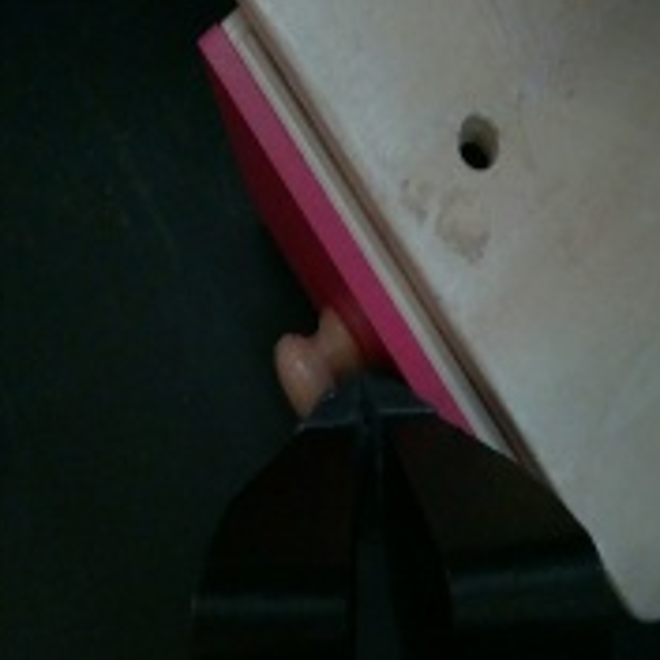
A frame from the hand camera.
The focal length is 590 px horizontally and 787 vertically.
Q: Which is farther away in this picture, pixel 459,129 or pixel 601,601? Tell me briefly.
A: Pixel 459,129 lies farther out.
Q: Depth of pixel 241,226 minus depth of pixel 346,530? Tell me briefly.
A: Roughly 15.3 cm.
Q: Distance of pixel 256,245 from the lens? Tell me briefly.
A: It's roughly 23.4 cm from the lens.
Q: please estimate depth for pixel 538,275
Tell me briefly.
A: It's about 11.9 cm away.
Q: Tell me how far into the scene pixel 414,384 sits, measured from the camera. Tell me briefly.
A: I'd estimate 12.4 cm.
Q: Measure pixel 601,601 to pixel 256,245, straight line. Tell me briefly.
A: They're about 18.1 cm apart.
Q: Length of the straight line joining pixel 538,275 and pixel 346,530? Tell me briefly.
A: Estimated: 6.2 cm.
